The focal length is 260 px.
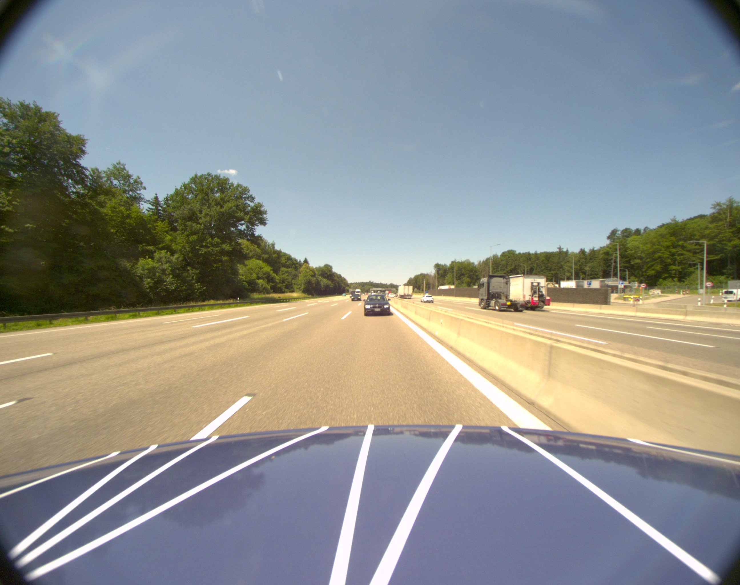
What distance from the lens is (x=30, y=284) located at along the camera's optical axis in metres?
23.7

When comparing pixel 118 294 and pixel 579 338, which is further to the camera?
pixel 118 294

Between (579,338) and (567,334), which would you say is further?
(567,334)

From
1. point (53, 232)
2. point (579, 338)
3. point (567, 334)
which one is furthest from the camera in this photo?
point (53, 232)

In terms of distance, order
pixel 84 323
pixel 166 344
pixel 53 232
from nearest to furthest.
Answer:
1. pixel 166 344
2. pixel 84 323
3. pixel 53 232

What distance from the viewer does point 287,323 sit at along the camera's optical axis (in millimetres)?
15005

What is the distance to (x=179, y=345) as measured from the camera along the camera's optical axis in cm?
901

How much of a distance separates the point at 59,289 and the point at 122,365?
99.0 ft

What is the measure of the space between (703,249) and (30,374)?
5570 centimetres

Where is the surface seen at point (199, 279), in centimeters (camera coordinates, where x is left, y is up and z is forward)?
(3041, 276, 4586)

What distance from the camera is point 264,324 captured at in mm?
14733

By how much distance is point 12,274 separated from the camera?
22870mm

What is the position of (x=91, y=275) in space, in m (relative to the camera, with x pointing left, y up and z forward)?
(28.56, 2.07, 26.50)

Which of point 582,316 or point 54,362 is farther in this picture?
point 582,316

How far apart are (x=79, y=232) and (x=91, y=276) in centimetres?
495

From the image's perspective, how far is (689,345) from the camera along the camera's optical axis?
9828mm

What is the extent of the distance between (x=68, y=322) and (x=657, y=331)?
125 feet

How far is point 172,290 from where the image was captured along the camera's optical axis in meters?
38.7

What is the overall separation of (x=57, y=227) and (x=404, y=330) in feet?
123

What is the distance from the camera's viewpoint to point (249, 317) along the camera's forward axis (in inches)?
776

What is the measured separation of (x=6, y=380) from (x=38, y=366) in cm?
138

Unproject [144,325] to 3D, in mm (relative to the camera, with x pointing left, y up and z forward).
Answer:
(13775, -1835, 15738)

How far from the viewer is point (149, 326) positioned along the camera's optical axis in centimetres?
1530
